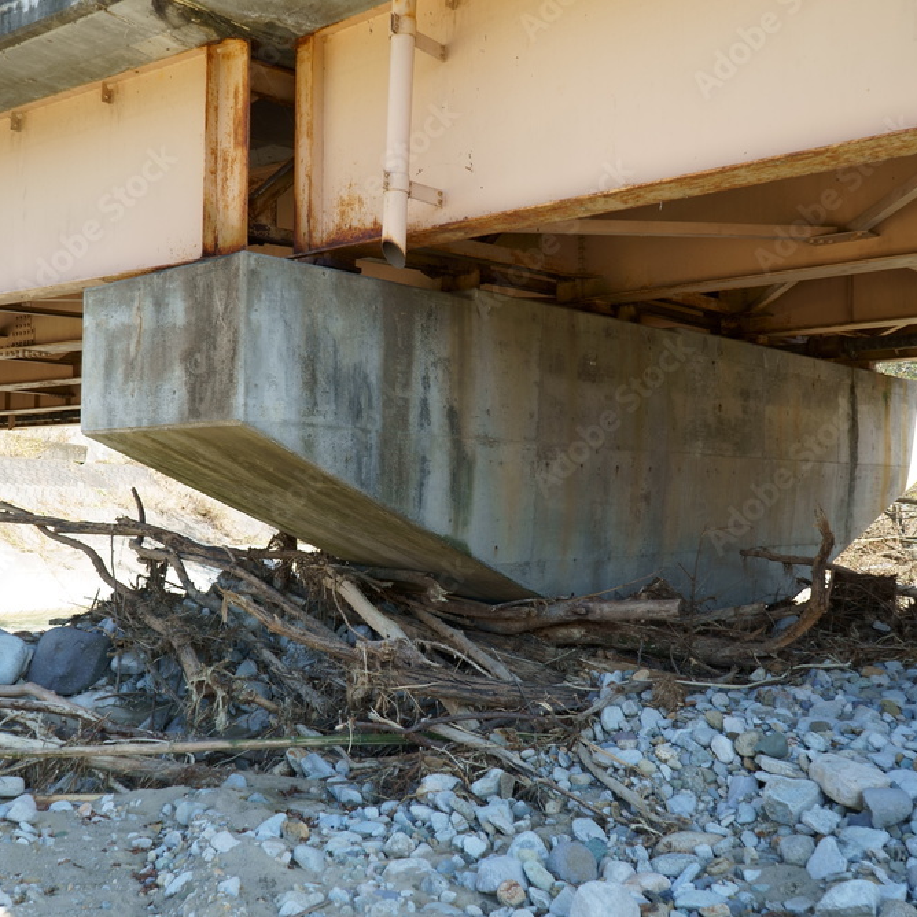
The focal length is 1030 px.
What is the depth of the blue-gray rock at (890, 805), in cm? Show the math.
Edges: (863, 804), (912, 804)
Real size ≈ 23.9 cm
Size in pixels = 912 - 863 = 49 px
Depth = focal length * real size / size in pixels = 1030 * 23.9 / 49 = 502.4 cm
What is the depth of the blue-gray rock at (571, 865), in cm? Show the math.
Edges: (545, 863), (597, 863)
Real size ≈ 24.9 cm
Size in pixels = 597 - 545 = 52 px
Depth = focal length * real size / size in pixels = 1030 * 24.9 / 52 = 493.2 cm
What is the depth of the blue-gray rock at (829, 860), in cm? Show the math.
Edges: (826, 836), (826, 880)
Real size ≈ 20.3 cm
Size in pixels = 880 - 836 = 44 px
Depth = focal length * real size / size in pixels = 1030 * 20.3 / 44 = 475.2 cm
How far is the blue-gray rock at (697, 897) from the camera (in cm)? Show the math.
Edges: (675, 899), (726, 899)
Real size ≈ 22.8 cm
Size in pixels = 726 - 675 = 51 px
Depth = focal length * real size / size in pixels = 1030 * 22.8 / 51 = 460.5 cm
